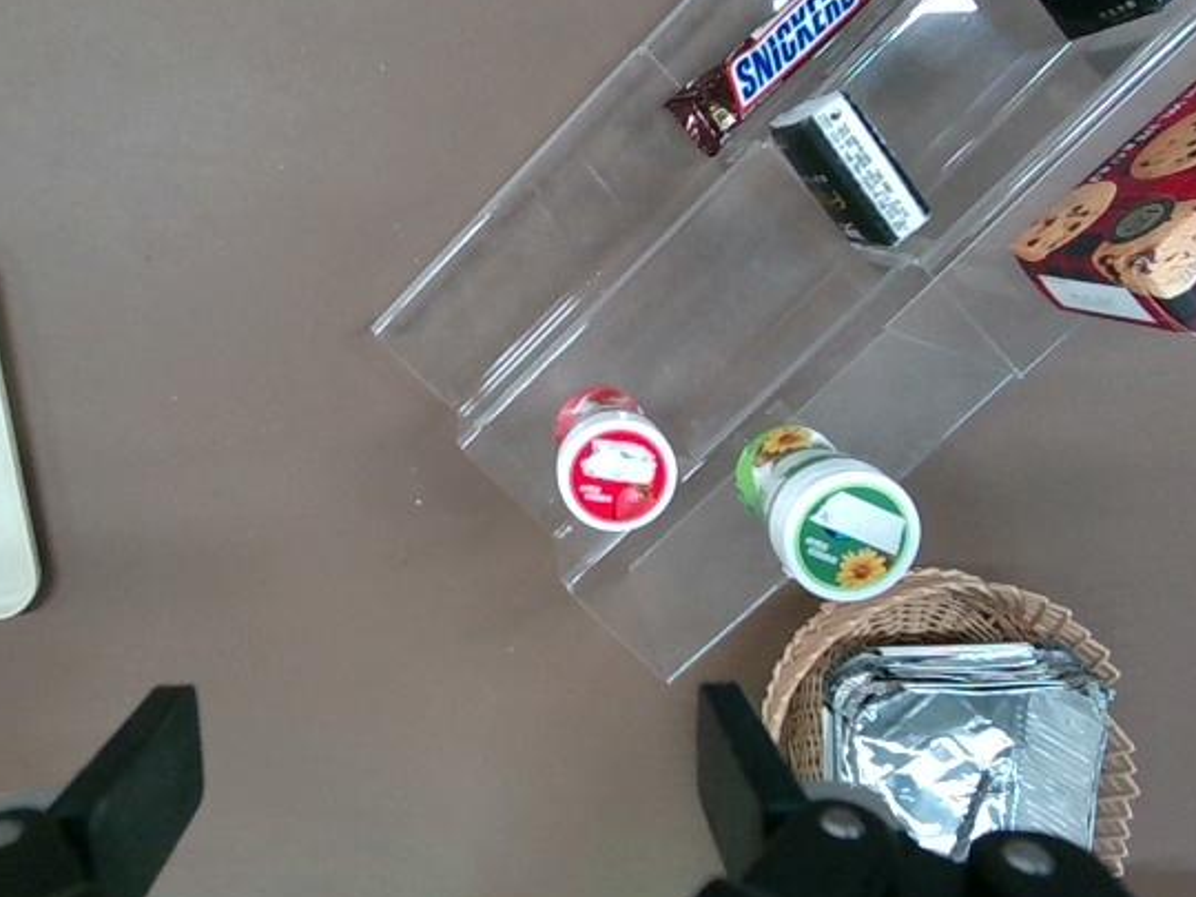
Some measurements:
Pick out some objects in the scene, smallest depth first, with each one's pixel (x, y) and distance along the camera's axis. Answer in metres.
1. white tub with green label: [842, 528]; 0.329 m
2. chocolate bar: [829, 142]; 0.389 m
3. white tub with red label: [614, 470]; 0.392 m
4. wicker basket: [931, 605]; 0.537 m
5. silver foil package: [964, 743]; 0.548 m

